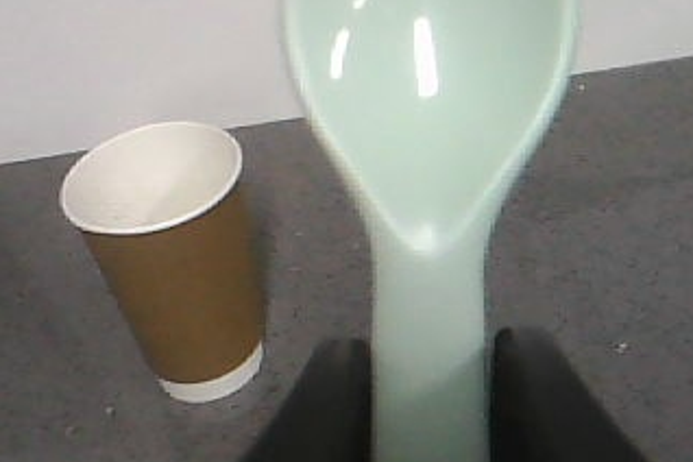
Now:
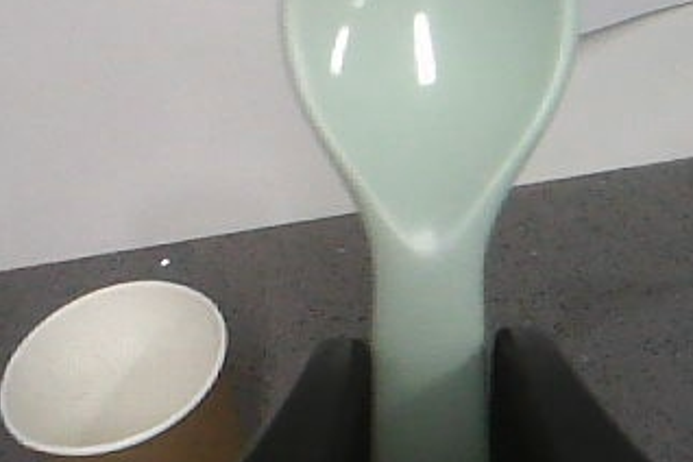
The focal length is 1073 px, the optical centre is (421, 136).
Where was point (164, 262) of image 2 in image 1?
hidden
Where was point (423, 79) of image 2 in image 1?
moved
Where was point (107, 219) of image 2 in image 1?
[135, 111]
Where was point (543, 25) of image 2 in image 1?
moved
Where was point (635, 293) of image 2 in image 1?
[589, 166]
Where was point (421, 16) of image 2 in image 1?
moved
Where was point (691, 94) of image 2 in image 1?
[644, 5]
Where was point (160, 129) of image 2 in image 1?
[181, 29]
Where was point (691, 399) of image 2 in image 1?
[631, 242]
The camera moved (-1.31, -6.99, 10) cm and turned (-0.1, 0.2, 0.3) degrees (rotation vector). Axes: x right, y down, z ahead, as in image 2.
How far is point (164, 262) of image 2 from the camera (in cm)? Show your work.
In image 1: hidden, so can't triangulate
Depth by eye ≈ 67.6 cm
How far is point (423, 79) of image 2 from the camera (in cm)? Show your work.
In image 1: it moved, so can't triangulate
Depth by eye ≈ 12.7 cm
